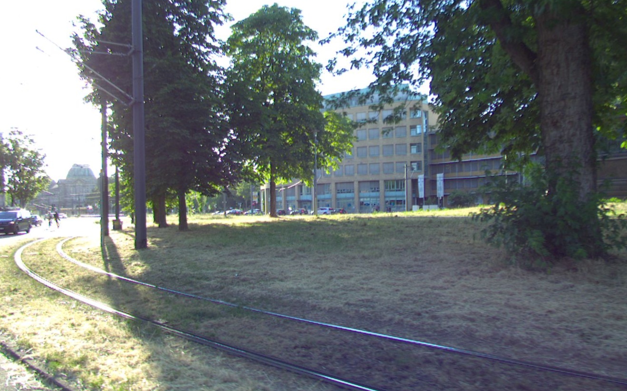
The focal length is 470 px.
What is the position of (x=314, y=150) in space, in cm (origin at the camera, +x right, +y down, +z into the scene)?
(9, -290, 3145)

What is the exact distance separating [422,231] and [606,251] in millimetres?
8339

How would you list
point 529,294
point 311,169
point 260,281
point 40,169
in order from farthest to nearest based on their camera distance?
point 40,169, point 311,169, point 260,281, point 529,294

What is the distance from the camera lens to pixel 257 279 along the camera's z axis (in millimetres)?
9269

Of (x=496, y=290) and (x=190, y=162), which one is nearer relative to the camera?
(x=496, y=290)

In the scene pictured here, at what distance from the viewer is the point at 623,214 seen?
7751 millimetres

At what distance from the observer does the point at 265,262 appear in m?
11.0

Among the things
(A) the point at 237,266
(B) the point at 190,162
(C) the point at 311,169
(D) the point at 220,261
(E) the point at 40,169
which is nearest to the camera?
(A) the point at 237,266

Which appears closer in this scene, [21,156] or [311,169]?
[311,169]

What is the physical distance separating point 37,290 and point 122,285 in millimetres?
1695

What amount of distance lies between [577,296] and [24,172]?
76.9 metres

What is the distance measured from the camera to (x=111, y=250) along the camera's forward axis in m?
17.3

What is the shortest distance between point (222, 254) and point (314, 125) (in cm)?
2274

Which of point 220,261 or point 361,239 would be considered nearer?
point 220,261

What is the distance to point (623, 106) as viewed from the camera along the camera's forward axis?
9.38m

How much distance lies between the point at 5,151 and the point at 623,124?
86.2 metres

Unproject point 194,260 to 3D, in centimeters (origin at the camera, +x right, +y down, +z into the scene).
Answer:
(-309, 165, 1219)

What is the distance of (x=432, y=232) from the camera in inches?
614

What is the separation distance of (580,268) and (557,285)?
898 mm

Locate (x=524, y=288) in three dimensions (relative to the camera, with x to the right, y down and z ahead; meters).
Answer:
(3.07, 1.32, 6.99)

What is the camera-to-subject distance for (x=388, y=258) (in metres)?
10.8

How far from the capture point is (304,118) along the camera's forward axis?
33414 mm

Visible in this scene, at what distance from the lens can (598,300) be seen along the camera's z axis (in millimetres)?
6105
